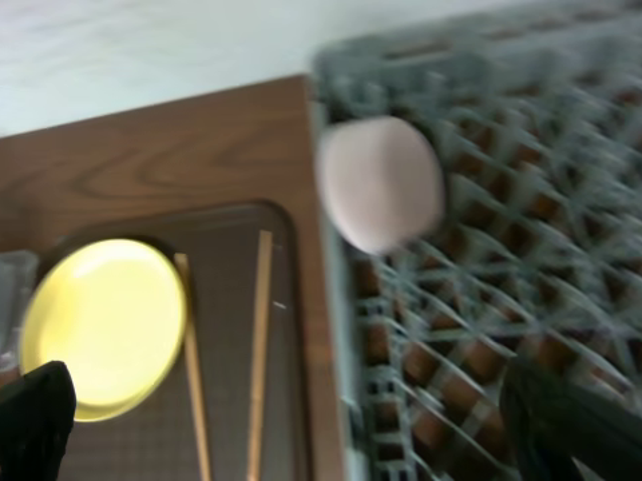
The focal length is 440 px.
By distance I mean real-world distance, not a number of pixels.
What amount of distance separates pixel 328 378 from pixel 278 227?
0.16 m

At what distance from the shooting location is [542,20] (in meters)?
0.41

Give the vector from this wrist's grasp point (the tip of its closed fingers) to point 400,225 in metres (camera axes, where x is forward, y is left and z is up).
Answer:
(0.239, -0.068, 0.046)

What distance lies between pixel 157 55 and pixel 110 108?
0.12 metres

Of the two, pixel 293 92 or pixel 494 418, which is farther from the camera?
pixel 293 92

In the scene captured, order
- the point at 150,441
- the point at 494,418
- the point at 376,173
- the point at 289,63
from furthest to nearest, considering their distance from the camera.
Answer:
the point at 289,63, the point at 150,441, the point at 494,418, the point at 376,173

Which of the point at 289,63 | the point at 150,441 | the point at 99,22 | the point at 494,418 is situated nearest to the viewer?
the point at 494,418

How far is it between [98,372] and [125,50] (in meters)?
0.35

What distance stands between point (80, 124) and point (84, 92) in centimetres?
6.2

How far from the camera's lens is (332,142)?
0.35 meters

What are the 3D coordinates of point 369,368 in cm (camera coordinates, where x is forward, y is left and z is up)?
(38.4, -4.2, -11.1)

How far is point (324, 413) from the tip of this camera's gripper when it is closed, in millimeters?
314

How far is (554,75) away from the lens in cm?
44.9

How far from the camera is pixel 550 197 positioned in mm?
412

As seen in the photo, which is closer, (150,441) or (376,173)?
(376,173)

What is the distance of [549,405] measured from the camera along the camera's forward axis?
0.08 metres

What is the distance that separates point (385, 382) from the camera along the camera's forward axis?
0.38 metres

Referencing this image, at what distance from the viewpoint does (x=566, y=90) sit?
443mm

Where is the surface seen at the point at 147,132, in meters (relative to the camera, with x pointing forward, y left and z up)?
(0.539, 0.223, 0.139)

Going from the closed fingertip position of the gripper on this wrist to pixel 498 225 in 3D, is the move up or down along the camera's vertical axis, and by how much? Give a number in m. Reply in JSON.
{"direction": "up", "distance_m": 0.048}

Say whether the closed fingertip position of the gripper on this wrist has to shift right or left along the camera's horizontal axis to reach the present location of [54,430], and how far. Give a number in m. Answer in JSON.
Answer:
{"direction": "left", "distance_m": 0.045}

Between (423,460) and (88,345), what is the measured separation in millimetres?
341

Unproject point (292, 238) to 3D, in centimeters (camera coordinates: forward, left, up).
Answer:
(45.2, 3.1, 0.2)

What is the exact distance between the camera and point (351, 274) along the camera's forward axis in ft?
1.24

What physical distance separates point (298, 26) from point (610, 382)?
436 millimetres

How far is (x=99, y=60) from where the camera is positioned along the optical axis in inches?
18.65
